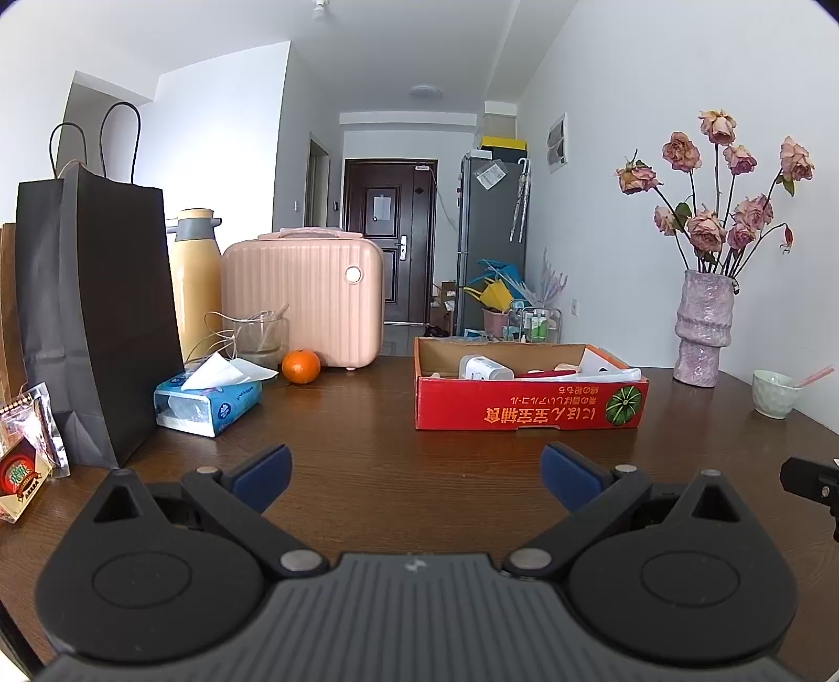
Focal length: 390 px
1. Quick check: width of the orange in inches?
About 2.6 inches.
2. Compare the shallow red cardboard box with the blue tissue pack: which one is closer to the camera?
The blue tissue pack.
3. Tell me the distance between the blue tissue pack at (207, 399) and the orange at (300, 366). I need it in inches.
About 8.3 inches.
4. Distance of the white bottle from the lens in inches?
About 21.5 inches.
